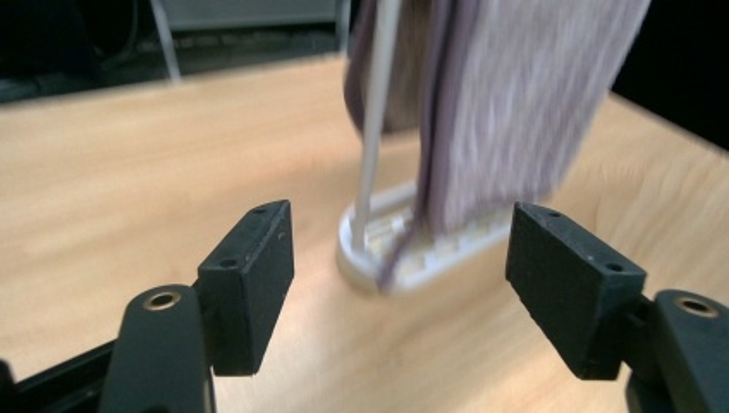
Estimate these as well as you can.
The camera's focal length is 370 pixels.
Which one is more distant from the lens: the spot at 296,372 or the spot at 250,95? the spot at 250,95
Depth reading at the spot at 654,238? 300 mm
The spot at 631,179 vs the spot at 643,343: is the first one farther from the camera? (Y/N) Y
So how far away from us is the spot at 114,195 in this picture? 270 mm
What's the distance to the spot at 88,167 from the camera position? 287 mm
